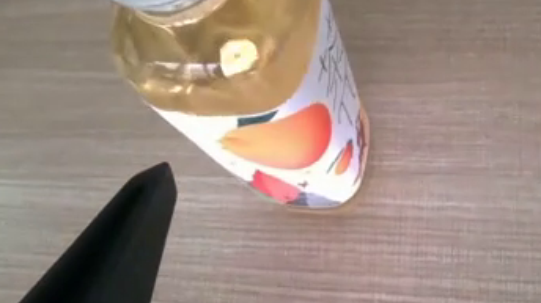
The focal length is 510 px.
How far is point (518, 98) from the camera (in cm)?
27.0
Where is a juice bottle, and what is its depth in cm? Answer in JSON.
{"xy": [231, 62], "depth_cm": 14.2}
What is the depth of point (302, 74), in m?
0.159
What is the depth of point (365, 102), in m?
0.286
